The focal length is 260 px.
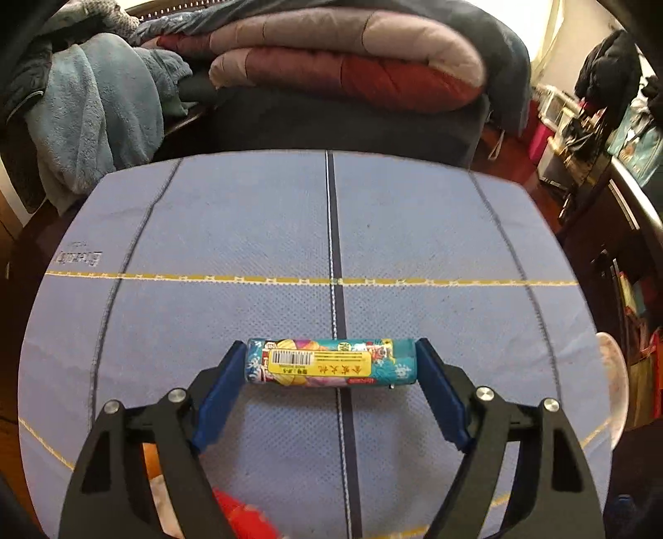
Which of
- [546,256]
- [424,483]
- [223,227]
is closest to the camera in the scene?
[424,483]

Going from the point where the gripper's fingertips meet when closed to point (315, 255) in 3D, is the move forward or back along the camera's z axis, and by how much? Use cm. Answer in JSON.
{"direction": "forward", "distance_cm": 3.8}

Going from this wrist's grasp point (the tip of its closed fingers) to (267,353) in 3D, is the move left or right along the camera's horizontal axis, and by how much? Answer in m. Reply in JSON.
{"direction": "left", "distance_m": 0.030}

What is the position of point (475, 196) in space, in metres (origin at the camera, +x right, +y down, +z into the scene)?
(0.149, -0.083, 0.228)

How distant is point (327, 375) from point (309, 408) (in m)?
0.028

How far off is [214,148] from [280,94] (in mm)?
277

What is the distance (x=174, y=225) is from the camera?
17.5 centimetres

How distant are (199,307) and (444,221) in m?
0.198

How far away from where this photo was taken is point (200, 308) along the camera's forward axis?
0.462ft

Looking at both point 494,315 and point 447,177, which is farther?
point 447,177

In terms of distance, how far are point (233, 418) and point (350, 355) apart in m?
0.071

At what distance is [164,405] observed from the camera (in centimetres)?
6.2

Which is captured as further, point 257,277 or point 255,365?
point 257,277

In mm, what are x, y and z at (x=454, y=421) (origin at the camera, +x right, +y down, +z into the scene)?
(39, 47, 65)

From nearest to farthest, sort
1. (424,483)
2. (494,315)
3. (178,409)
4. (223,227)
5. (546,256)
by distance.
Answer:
(178,409)
(424,483)
(494,315)
(223,227)
(546,256)

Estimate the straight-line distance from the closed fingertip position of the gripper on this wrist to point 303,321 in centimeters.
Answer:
2.2

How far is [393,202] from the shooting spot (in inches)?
8.07

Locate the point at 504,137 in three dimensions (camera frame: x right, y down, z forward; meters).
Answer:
(1.587, -1.274, 1.690)

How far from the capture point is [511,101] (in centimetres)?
23.8

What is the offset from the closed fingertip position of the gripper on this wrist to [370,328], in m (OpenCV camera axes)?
(0.022, -0.004, 0.013)

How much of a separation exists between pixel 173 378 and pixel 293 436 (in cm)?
7.5

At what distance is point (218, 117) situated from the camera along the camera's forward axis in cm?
48.9

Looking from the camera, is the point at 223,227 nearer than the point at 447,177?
Yes

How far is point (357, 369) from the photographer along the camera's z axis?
0.108 metres

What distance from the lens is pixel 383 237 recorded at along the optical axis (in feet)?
0.598

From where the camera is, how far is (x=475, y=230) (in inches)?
7.83

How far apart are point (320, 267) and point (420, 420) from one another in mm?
111
